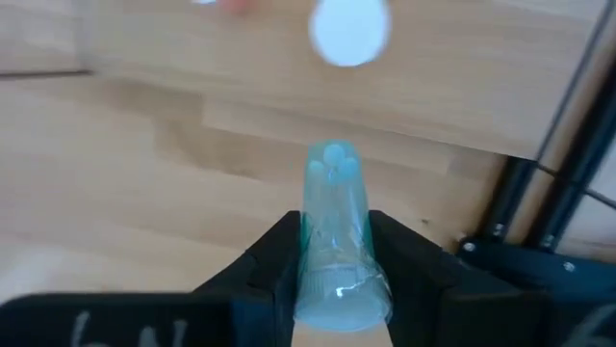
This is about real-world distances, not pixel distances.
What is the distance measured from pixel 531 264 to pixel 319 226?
32.9 cm

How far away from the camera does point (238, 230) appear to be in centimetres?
36.2

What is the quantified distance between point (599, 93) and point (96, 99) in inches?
18.75

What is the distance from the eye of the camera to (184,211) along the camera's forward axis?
35.9 centimetres

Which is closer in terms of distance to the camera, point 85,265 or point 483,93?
point 483,93

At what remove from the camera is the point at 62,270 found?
0.403 m

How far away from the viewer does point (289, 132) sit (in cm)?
31.8

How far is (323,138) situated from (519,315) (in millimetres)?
281

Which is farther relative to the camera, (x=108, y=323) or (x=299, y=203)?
(x=299, y=203)

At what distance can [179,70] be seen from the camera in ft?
0.863

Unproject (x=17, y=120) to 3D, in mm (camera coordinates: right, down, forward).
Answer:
(-318, -57, 338)

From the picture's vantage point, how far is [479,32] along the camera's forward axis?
234mm

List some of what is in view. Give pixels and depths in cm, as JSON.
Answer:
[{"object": "pale green bottle", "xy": [335, 231], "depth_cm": 9.0}]

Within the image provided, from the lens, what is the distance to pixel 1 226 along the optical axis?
0.387 metres

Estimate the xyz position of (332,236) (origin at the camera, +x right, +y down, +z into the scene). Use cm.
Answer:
(0.7, 1.8, 8.9)

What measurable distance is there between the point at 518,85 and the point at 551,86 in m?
0.025

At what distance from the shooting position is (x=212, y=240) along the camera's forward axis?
36.9 centimetres
